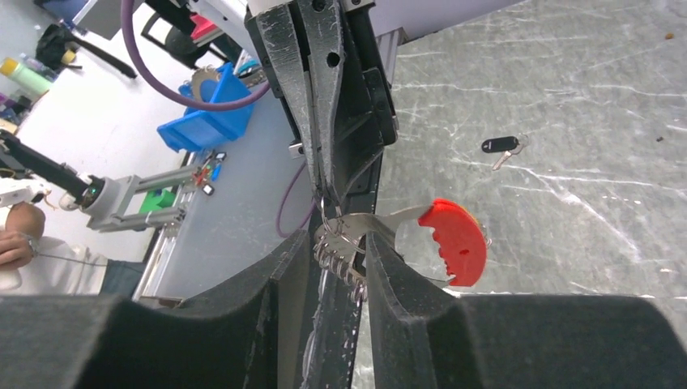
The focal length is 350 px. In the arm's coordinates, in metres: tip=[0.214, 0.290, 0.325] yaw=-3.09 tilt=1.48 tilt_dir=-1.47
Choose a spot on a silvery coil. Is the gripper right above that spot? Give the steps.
Silvery coil: pixel (344, 260)
Where the gripper would land: (489, 354)
Gap right in the picture ≈ -0.013 m
Gap up in the picture ≈ 0.003 m
Picture right, in the arm's axes = (cos(yaw), sin(yaw)) = (cos(-3.09), sin(-3.09)) = (-0.999, -0.052)
Picture up, in the arm's axes = (-sin(yaw), cos(yaw)) = (0.052, -0.999)
Move = gap right × picture right + gap up × picture up = -0.013 × (-0.999, -0.052) + 0.003 × (0.052, -0.999) = (0.013, -0.002) m
Target = tip + move = (0.214, 0.290) + (0.013, -0.002) = (0.227, 0.288) m
Length of the move = √(0.013² + (-0.002)²) = 0.013 m
Lined up (within 0.02 m)? 0.013 < 0.02, so yes
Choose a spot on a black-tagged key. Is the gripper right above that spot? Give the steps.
Black-tagged key: pixel (501, 145)
Where the gripper would land: (489, 354)
Gap right in the picture ≈ 0.074 m
Gap up in the picture ≈ 0.262 m
Picture right, in the arm's axes = (cos(yaw), sin(yaw)) = (cos(-3.09), sin(-3.09)) = (-0.999, -0.052)
Picture up, in the arm's axes = (-sin(yaw), cos(yaw)) = (0.052, -0.999)
Move = gap right × picture right + gap up × picture up = 0.074 × (-0.999, -0.052) + 0.262 × (0.052, -0.999) = (-0.060, -0.266) m
Target = tip + move = (0.214, 0.290) + (-0.060, -0.266) = (0.154, 0.024) m
Length of the move = √((-0.060)² + (-0.266)²) = 0.273 m
Lined up (within 0.02 m)? 0.273 ≥ 0.02, so no
